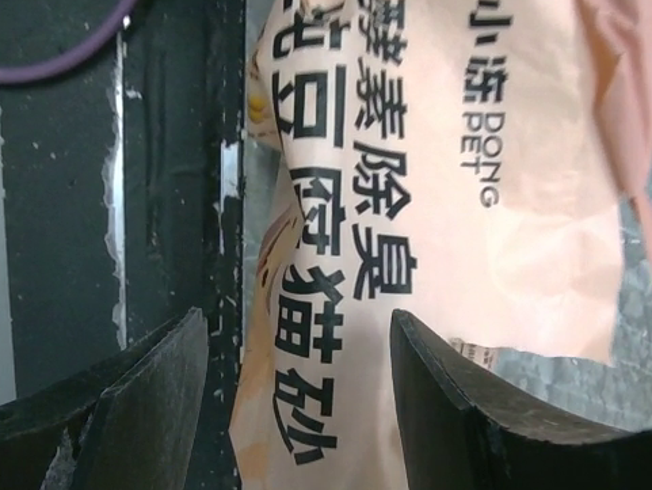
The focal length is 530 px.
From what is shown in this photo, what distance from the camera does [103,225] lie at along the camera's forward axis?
27.2 cm

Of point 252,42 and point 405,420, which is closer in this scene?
point 405,420

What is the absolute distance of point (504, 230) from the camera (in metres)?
0.186

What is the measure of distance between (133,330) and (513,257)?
0.199m

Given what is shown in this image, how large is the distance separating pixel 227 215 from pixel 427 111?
14.3cm

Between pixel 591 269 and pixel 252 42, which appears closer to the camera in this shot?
pixel 591 269

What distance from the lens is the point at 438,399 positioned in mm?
89

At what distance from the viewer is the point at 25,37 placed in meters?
0.252

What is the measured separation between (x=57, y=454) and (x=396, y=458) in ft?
0.395

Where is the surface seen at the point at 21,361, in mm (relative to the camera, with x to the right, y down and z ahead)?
(-157, 60, 268)

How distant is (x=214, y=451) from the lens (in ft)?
1.001

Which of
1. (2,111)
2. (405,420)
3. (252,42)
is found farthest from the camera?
(252,42)

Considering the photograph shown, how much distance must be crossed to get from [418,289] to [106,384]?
4.22 inches

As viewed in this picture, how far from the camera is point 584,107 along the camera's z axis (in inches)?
7.04

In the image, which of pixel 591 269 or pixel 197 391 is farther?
pixel 591 269

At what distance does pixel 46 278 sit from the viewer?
267 mm

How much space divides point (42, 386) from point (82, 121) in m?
0.138

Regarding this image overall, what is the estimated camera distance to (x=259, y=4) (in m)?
0.286

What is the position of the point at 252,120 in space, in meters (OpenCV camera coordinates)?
(-0.030, -0.051, 0.220)

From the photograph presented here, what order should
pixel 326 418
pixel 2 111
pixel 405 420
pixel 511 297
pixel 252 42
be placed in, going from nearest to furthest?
pixel 405 420 < pixel 326 418 < pixel 511 297 < pixel 2 111 < pixel 252 42

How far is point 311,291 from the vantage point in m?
0.159

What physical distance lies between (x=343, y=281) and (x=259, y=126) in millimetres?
88

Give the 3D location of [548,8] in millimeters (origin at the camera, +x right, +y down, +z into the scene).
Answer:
(72, -76, 173)
